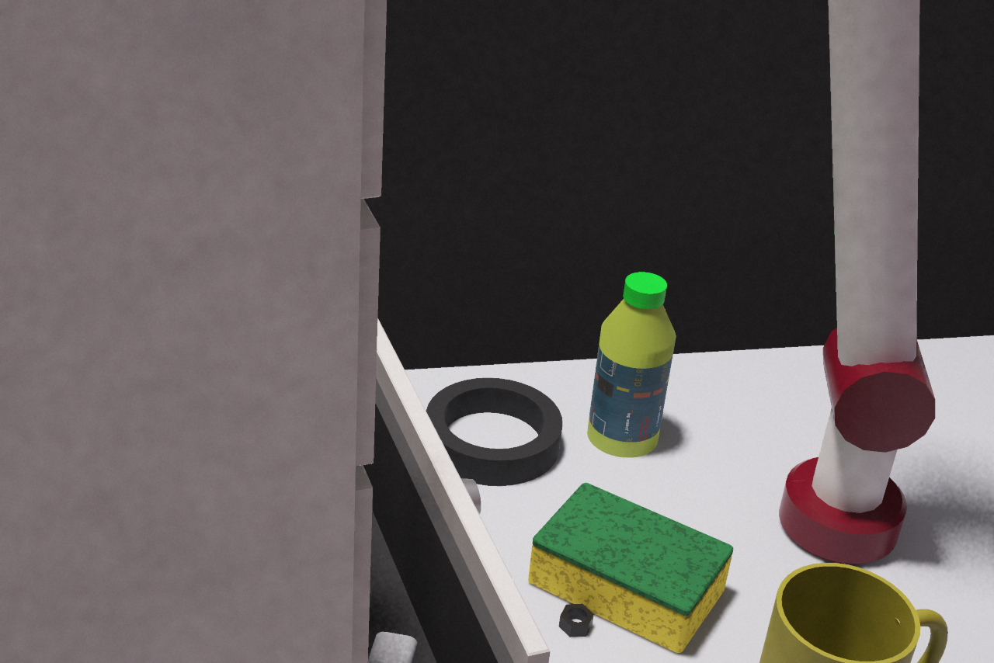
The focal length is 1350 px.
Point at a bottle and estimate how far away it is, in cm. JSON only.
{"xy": [632, 370], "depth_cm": 98.1}
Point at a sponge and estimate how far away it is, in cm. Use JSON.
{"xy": [630, 566], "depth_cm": 86.6}
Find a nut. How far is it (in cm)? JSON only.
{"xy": [577, 614], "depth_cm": 87.6}
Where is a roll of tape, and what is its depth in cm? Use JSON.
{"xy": [506, 403], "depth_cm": 105.3}
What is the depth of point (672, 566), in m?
0.869
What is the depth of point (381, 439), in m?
0.882
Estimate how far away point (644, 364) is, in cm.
97.8
